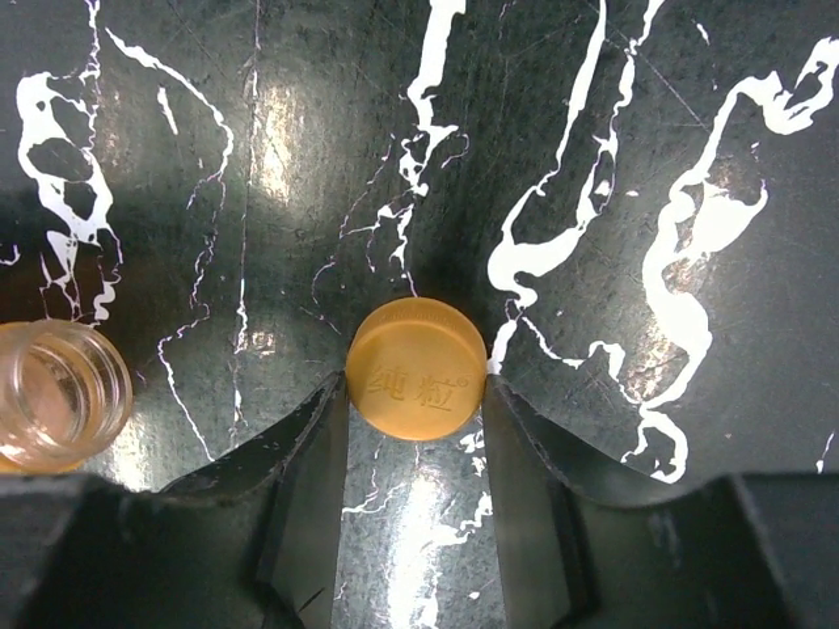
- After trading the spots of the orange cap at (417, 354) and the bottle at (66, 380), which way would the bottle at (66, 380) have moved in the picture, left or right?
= right
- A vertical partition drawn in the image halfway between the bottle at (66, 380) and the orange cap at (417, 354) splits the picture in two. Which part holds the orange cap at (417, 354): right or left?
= right
